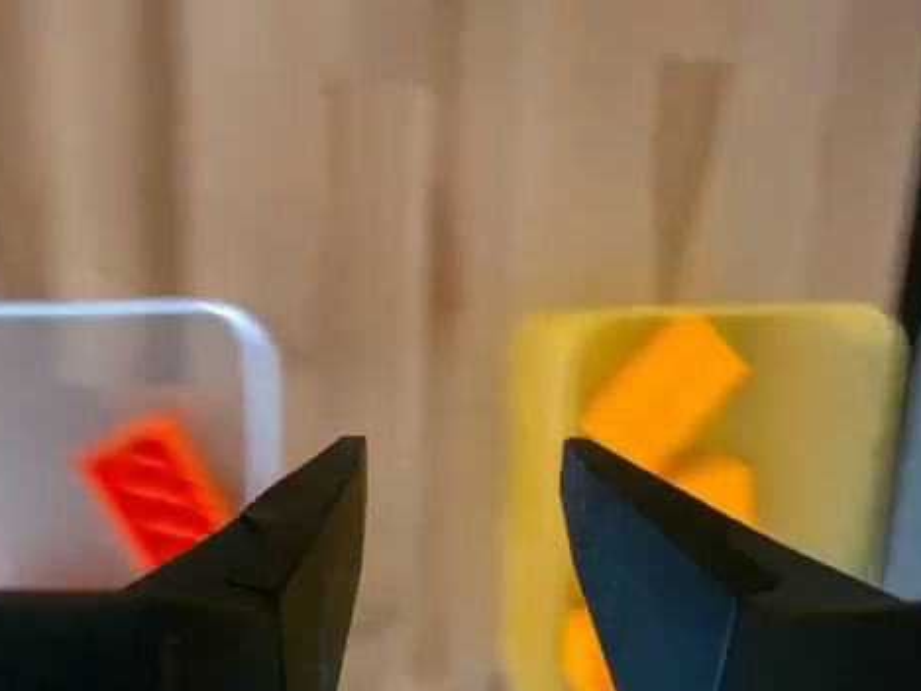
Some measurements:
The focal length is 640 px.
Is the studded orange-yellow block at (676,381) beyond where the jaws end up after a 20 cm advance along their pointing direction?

no

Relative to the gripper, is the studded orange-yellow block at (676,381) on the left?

no

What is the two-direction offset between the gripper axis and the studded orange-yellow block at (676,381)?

9.7 cm to the right and 4.3 cm down

